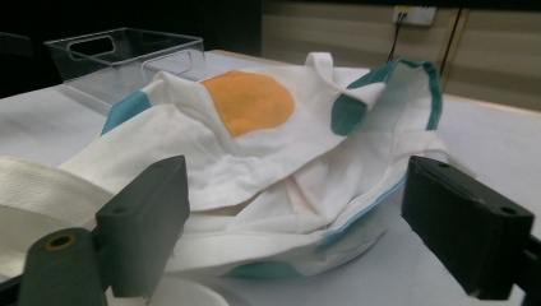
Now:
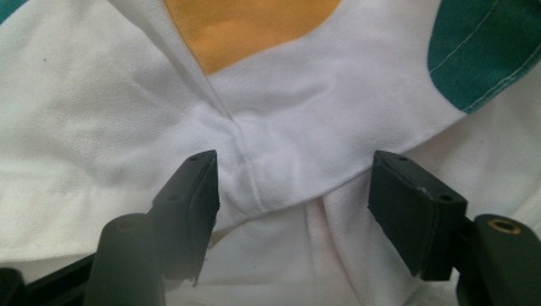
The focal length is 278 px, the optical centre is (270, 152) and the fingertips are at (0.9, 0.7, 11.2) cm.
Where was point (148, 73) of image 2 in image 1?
[203, 137]
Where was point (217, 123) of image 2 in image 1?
[238, 160]
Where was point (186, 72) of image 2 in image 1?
[222, 137]
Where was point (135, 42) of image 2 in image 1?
[198, 125]
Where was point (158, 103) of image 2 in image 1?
[206, 153]
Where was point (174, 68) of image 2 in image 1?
[215, 136]
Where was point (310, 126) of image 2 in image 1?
[284, 152]
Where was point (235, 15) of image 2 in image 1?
[245, 117]
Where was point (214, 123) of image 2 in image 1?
[236, 160]
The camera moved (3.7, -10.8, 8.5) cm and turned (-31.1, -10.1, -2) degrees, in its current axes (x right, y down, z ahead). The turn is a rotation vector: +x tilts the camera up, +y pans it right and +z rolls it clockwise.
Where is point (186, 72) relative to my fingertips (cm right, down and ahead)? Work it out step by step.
Match in image 1: (222, 137)
Lens distortion: small
With the camera's turn undone = (222, 137) rotated by (31.1, 10.1, 2) degrees = (272, -37)
Parallax in y = -37 − 72 = -109 px
Pixels from centre = -37 − 152 = -189 px
Depth = (focal length × move down − pixels from centre × move ahead) ÷ parallax = (278 × (-10.8) − (-189) × 8.5) ÷ (-109) = (-3002.4 − (-1606.5)) ÷ (-109) = -1395.9 ÷ (-109) = 12.8 cm
Right of the camera = (x − centre x) × depth ÷ focal length = (186 − 270) × 12.8 ÷ 278 = -3.9 cm
Down from the camera = (y − centre y) × depth ÷ focal length = (72 − 152) × 12.8 ÷ 278 = -3.7 cm
Offset = (right, down, depth) − fingertips = (-3.9, -3.7, 12.8) − (0.9, 0.7, 11.2) = (-4.8, -4.4, 1.6) cm
Is that point where the fingertips would close? no
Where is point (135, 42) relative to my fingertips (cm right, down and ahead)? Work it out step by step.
Match in image 1: (198, 125)
Lens distortion: small
With the camera's turn undone = (198, 125) rotated by (31.1, 10.1, 2) degrees = (243, -53)
Parallax in x = 243 − 135 = 108 px
Pixels from centre = 243 − 270 = -27 px
Depth = (focal length × move right − pixels from centre × move ahead) ÷ parallax = (278 × 3.7 − (-27) × 8.5) ÷ 108 = (1028.6 − (-229.5)) ÷ 108 = 1258.1 ÷ 108 = 11.6 cm
Right of the camera = (x − centre x) × depth ÷ focal length = (135 − 270) × 11.6 ÷ 278 = -5.6 cm
Down from the camera = (y − centre y) × depth ÷ focal length = (42 − 152) × 11.6 ÷ 278 = -4.6 cm
Offset = (right, down, depth) − fingertips = (-5.6, -4.6, 11.6) − (0.9, 0.7, 11.2) = (-6.5, -5.3, 0.4) cm
Is that point where the fingertips would close? no
